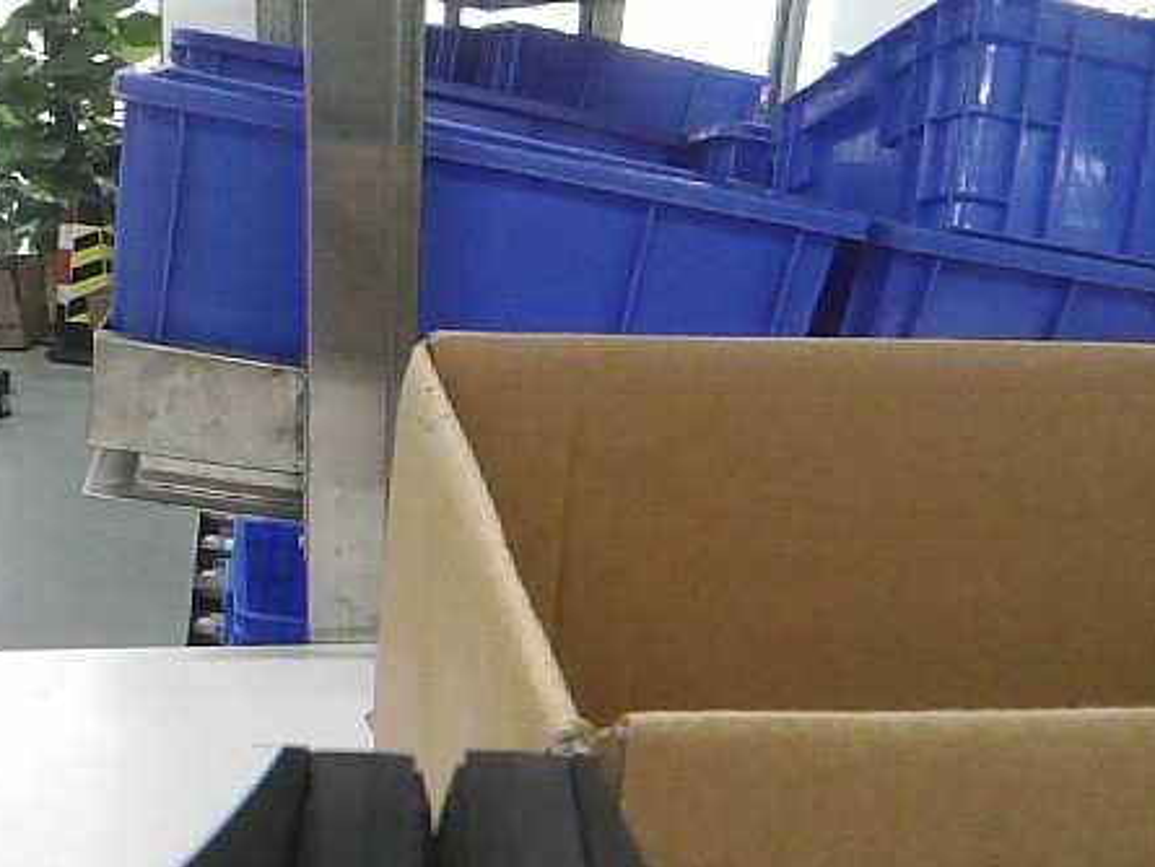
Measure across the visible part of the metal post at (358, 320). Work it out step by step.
Physical size ≈ 5.8 cm
Opposite edges: (313, 320), (417, 320)
Size in the image = 417 − 313 = 104 px
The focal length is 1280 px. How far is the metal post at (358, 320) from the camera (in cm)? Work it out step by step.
Distance = focal length × physical size / size in the image = 1280 × 5.8 / 104 = 71.4 cm
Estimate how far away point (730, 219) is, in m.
0.80
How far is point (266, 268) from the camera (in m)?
0.77
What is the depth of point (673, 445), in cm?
45.8
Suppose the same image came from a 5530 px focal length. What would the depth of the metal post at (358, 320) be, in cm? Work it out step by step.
Distance = focal length × physical size / size in the image = 5530 × 5.8 / 104 = 308.4 cm
